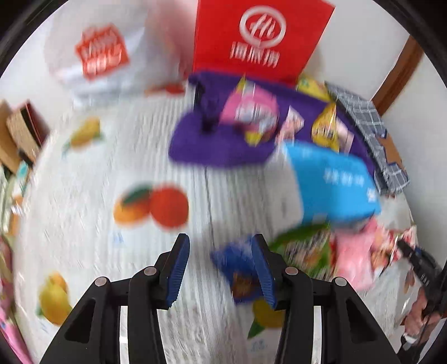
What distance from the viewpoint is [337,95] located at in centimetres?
30.1

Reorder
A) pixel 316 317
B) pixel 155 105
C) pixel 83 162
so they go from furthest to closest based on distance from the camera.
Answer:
pixel 155 105 > pixel 83 162 > pixel 316 317

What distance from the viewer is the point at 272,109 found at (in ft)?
0.614

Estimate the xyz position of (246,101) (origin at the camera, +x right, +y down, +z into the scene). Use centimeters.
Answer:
(3.1, -11.2, 18.4)

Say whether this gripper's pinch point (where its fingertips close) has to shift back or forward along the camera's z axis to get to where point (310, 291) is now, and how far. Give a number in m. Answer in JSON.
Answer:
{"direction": "back", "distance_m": 0.071}

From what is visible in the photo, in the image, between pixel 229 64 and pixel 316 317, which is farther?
pixel 229 64

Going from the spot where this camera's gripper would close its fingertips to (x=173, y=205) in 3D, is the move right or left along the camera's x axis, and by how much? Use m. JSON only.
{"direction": "left", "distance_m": 0.049}

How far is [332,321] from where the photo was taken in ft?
0.152

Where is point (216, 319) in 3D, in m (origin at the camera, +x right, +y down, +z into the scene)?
(-0.004, 0.112, 0.125)

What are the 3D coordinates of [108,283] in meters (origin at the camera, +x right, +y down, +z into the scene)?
(-0.055, 0.044, 0.063)

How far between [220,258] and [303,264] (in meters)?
0.075

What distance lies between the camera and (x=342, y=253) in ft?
0.459

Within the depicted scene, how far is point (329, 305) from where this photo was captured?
0.056 m

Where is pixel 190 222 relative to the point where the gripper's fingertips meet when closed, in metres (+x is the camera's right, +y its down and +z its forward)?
(-0.030, -0.007, 0.037)

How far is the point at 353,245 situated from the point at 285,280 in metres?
0.126

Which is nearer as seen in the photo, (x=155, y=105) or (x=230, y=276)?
(x=230, y=276)

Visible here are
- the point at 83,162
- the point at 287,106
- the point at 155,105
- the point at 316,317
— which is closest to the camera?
the point at 316,317

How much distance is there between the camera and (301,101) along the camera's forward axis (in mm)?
312

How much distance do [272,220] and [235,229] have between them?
4.3 centimetres

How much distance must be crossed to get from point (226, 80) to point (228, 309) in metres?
0.359

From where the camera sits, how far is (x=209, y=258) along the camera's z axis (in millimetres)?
155

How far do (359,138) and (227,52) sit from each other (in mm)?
317

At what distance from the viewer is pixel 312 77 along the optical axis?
14.45 inches

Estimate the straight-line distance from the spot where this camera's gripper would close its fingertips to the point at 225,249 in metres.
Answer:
0.029

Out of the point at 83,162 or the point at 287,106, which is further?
the point at 287,106

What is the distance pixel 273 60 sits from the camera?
0.809 ft

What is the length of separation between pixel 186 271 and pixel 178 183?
0.093 meters
